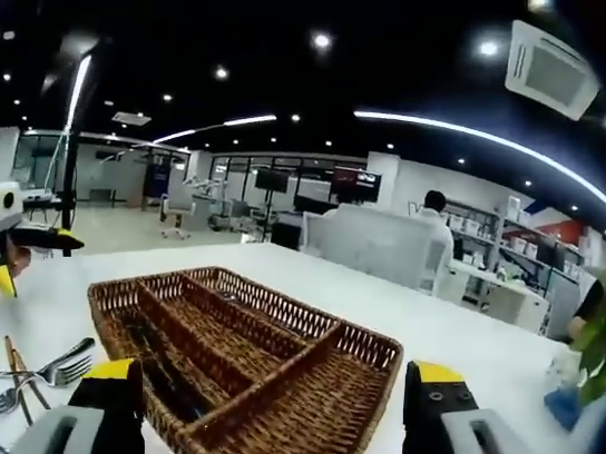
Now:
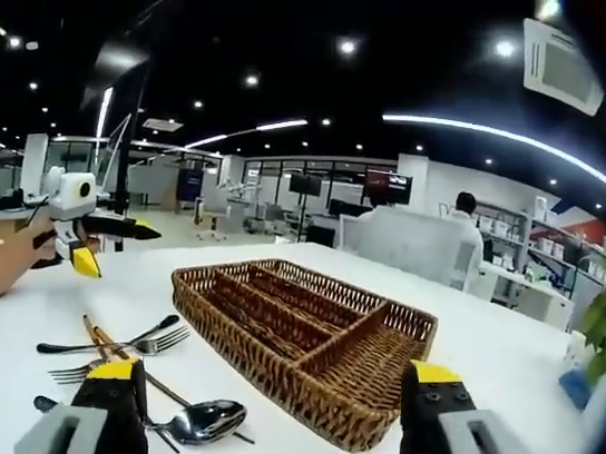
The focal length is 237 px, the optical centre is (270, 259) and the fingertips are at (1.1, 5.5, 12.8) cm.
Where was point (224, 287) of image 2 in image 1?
[147, 304]
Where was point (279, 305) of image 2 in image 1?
[197, 332]
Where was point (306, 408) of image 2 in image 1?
out of view
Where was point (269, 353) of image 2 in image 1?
[160, 409]
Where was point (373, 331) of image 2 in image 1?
[322, 359]
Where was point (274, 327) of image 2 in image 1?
[194, 358]
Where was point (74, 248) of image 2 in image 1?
out of view
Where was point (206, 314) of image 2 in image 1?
[109, 344]
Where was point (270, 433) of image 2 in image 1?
out of view
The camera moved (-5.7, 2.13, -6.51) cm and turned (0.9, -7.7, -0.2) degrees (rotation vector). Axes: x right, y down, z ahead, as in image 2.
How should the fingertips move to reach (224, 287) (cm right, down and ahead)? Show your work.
In image 1: (147, 304)
Lens distortion: too large to triangulate
Depth by eye ≈ 37.9 cm
Right of the camera ≈ -7.6 cm
Down from the camera ≈ 4.6 cm
From the fingertips = (right, down, depth) − fingertips = (-7.6, 4.6, 37.9) − (1.1, 5.5, 12.8) = (-8.7, -0.9, 25.1) cm
Would the fingertips close on that exact spot? no
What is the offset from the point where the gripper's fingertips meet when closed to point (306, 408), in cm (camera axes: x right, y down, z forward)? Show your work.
In image 1: out of view, so can't triangulate
Depth by eye ≈ 16.7 cm
Right of the camera ≈ 3.0 cm
Down from the camera ≈ 12.5 cm
From the fingertips = (right, down, depth) − fingertips = (3.0, 12.5, 16.7) − (1.1, 5.5, 12.8) = (1.9, 7.0, 3.9) cm
Would the fingertips close on that exact spot? no
